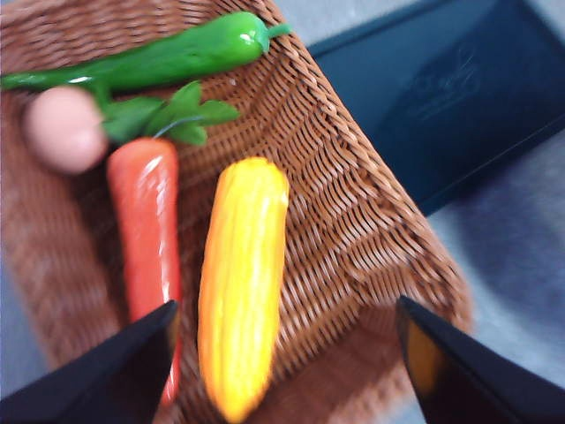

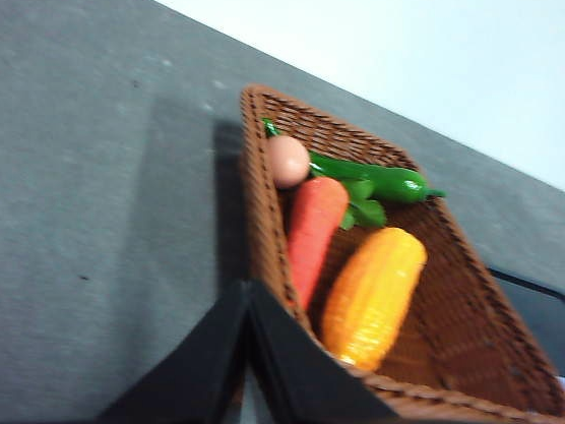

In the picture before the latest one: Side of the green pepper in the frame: left.
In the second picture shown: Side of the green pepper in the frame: right.
